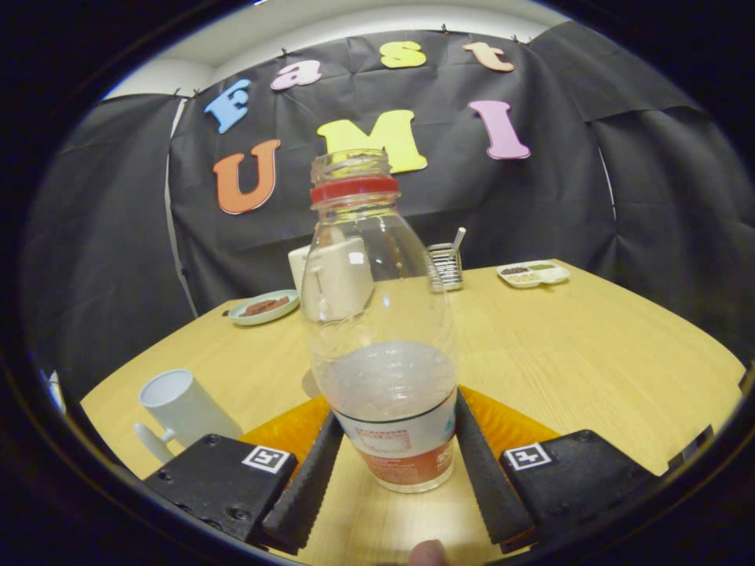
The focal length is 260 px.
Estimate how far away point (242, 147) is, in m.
0.741
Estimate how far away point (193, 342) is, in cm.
47.7
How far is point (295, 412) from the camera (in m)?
0.110
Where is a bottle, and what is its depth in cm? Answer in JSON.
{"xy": [377, 317], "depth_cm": 9.0}
